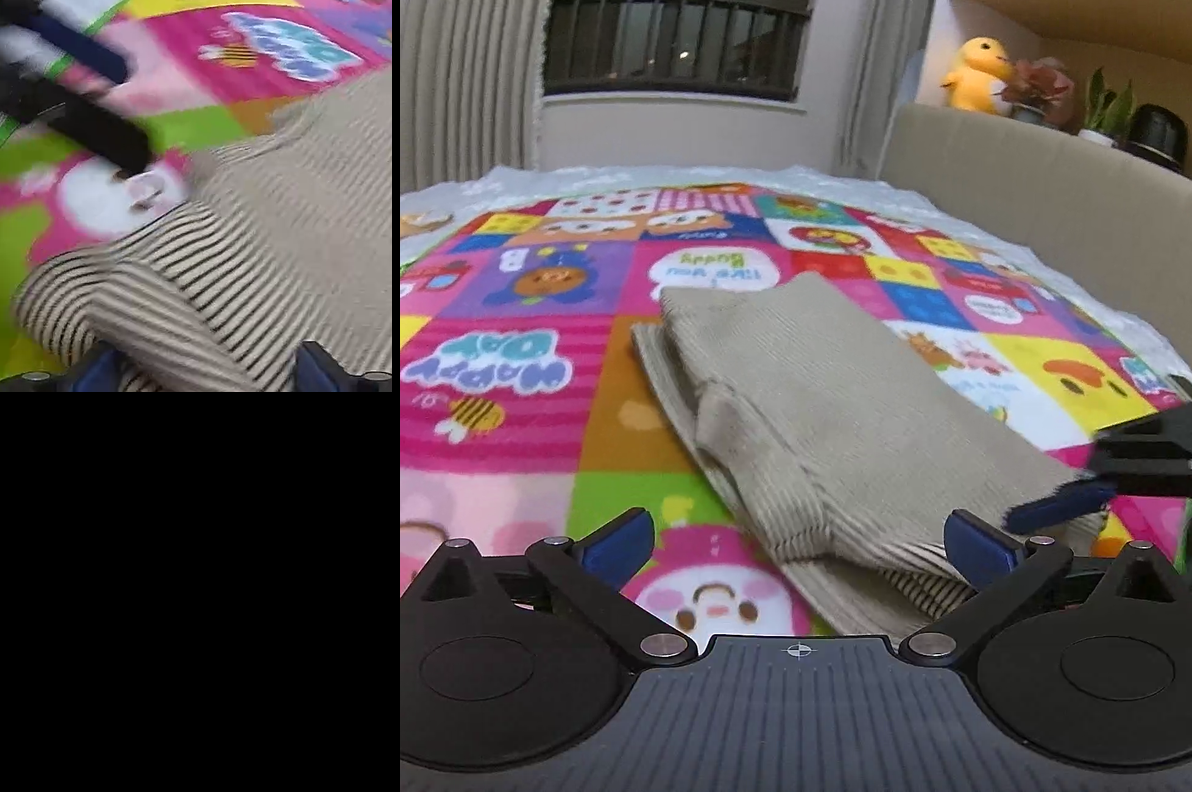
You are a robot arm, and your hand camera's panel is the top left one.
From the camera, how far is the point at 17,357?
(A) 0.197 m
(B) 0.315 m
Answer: A
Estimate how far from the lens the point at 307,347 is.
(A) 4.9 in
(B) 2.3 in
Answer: A
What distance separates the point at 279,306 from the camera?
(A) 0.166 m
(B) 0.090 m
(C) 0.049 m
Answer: A
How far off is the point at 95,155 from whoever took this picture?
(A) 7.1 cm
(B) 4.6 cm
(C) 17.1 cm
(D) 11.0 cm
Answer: C
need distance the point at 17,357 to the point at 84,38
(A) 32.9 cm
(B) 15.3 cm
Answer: B
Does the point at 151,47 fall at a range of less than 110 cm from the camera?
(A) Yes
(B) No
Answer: A
